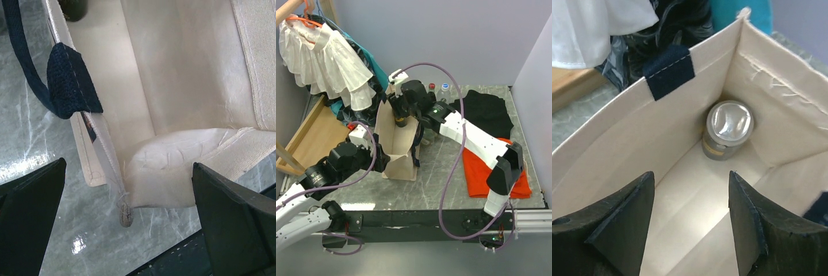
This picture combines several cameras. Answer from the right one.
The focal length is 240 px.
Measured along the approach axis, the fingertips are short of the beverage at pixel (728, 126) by 11.8 cm.
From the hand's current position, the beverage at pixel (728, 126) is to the right.
